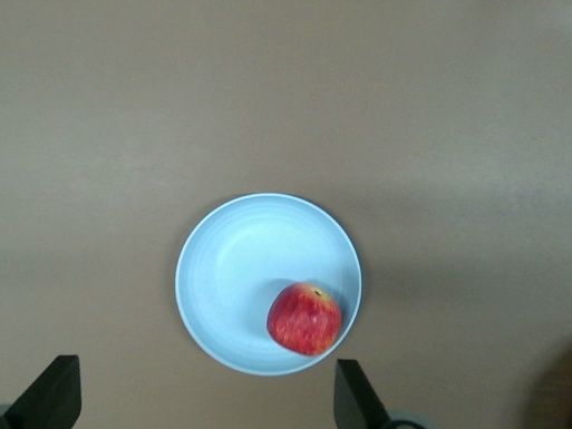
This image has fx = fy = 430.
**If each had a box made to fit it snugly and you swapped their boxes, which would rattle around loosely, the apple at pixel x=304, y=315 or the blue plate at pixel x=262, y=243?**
The apple.

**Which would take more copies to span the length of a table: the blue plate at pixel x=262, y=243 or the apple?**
The apple.

